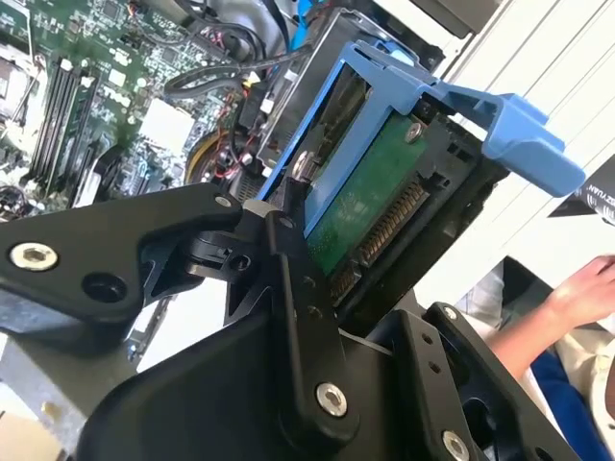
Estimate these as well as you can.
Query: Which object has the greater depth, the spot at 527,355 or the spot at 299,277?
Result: The spot at 527,355
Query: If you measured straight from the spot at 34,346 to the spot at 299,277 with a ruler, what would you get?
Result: About 5.3 centimeters
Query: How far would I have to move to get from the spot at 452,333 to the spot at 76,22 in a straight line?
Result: About 40.9 centimeters
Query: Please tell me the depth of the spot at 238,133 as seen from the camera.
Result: About 33.7 centimeters
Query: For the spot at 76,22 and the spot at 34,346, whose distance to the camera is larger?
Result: The spot at 76,22
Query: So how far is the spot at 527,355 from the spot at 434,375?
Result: About 76.7 centimeters
